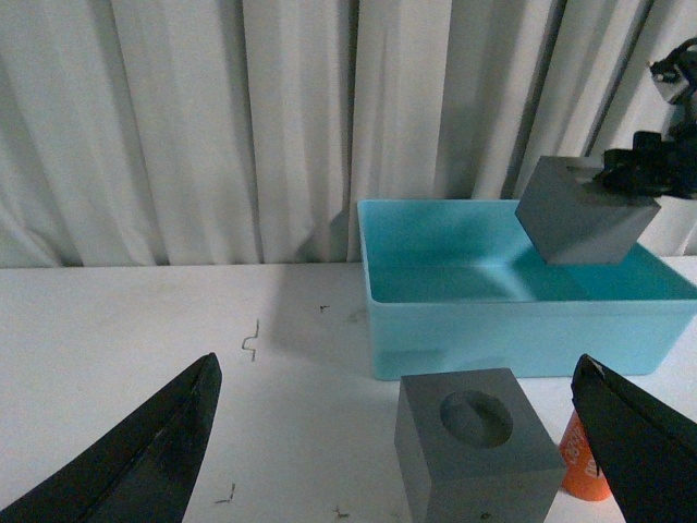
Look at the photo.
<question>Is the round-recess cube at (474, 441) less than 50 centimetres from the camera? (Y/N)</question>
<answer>Y</answer>
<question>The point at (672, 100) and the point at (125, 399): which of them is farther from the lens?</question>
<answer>The point at (125, 399)</answer>
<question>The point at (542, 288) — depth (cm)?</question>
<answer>Approx. 58.6 centimetres</answer>
